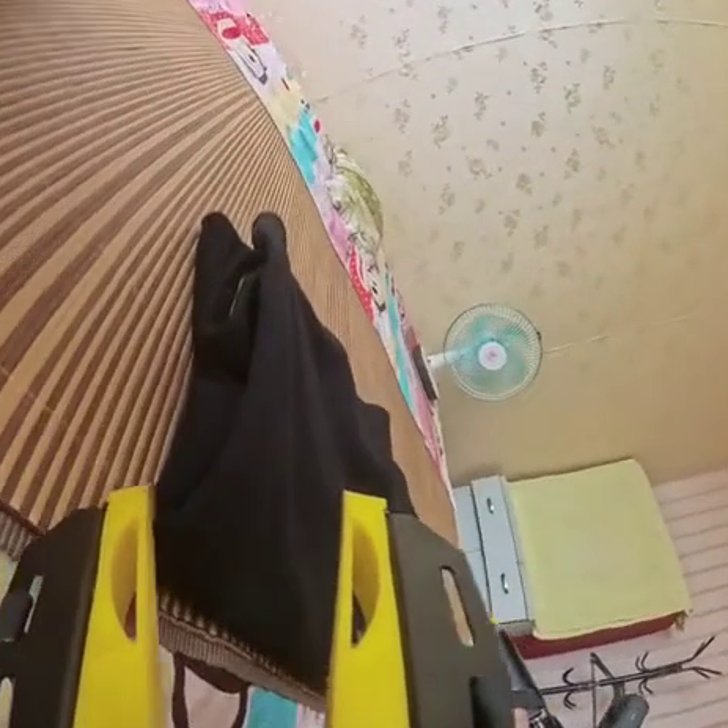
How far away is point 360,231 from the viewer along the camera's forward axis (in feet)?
5.10

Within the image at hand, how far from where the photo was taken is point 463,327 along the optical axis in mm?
2136

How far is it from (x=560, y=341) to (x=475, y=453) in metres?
0.99

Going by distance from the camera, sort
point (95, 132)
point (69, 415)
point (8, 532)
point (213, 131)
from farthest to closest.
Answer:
point (213, 131) > point (95, 132) > point (69, 415) > point (8, 532)

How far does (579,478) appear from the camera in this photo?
3.06 m

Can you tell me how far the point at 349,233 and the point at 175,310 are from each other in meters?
1.27

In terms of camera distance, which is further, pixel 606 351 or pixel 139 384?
pixel 606 351

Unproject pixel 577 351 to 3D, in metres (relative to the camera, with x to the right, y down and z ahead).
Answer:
(1.255, -0.133, 2.544)

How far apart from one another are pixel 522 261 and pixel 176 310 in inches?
85.29

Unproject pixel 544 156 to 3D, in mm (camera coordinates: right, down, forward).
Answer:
(831, -960, 1900)

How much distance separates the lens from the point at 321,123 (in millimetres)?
1800

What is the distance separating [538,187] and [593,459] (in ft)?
6.67

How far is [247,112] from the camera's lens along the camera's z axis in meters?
0.80

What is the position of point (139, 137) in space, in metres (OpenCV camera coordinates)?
(-0.196, -0.233, 0.376)

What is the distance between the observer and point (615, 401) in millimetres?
2761

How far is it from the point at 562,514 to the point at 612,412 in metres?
0.77

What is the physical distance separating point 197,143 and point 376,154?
61.32 inches

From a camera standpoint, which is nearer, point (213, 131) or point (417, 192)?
point (213, 131)

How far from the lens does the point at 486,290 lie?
232.7 cm

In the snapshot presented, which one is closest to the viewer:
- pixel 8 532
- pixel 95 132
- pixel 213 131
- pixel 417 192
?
pixel 8 532

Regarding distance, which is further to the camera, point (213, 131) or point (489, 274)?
point (489, 274)

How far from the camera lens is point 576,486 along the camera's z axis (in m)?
3.01

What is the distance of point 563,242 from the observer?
7.071 feet
